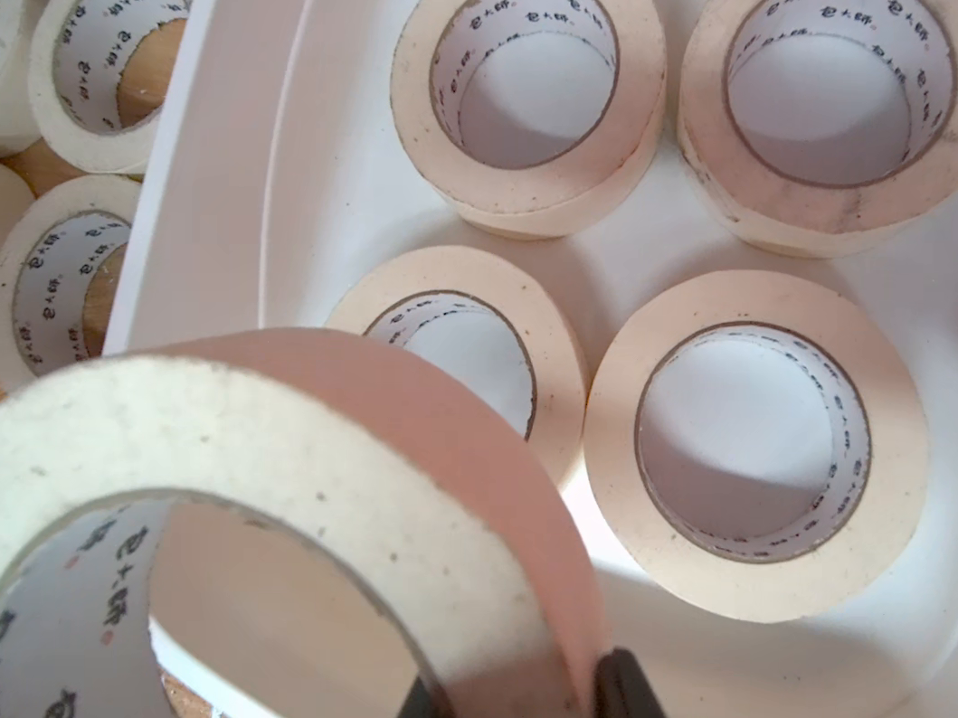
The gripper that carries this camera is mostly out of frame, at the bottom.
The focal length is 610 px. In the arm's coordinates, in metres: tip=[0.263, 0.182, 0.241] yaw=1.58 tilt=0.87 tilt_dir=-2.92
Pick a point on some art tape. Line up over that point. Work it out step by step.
Art tape: at (785, 572)
Going straight down, the gripper lands at: (535, 689)
Error right in the image ≈ 0.053 m
Error up in the image ≈ 0.021 m
Image right, in the arm's axes = (cos(yaw), sin(yaw)) = (cos(1.58), sin(1.58)) = (-0.009, 1.000)
Image up, in the arm's axes = (-sin(yaw), cos(yaw)) = (-1.000, -0.009)
Move = error right × image right + error up × image up = 0.053 × (-0.009, 1.000) + 0.021 × (-1.000, -0.009) = (-0.021, 0.053) m
New position = tip + move = (0.263, 0.182) + (-0.021, 0.053) = (0.242, 0.235) m
Distance to move = √((-0.021)² + 0.053²) = 0.057 m
Lined up already (within 0.02 m)? 0.057 ≥ 0.02, so no
